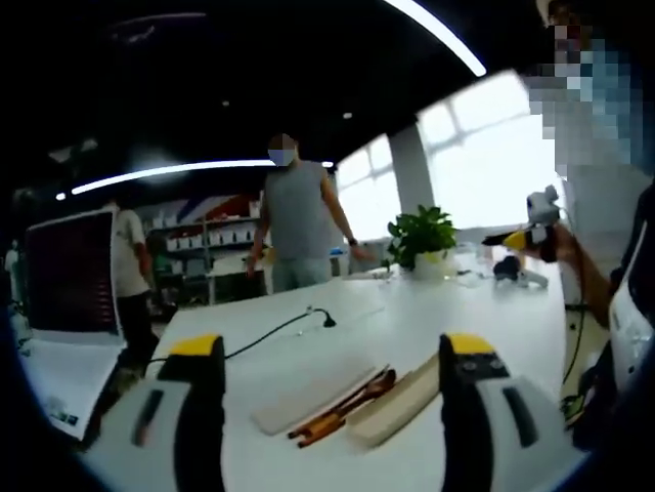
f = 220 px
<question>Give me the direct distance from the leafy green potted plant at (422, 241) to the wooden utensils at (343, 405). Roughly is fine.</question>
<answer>0.90 m</answer>
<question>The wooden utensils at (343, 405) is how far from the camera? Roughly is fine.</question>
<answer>0.26 m</answer>
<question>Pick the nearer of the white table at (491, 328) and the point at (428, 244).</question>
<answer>The white table at (491, 328)</answer>
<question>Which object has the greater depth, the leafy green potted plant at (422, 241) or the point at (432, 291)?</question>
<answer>The leafy green potted plant at (422, 241)</answer>
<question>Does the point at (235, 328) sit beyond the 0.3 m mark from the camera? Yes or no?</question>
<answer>Yes</answer>
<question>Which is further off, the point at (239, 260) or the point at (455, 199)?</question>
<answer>The point at (239, 260)</answer>
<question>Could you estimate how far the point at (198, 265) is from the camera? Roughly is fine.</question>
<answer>4.03 m</answer>
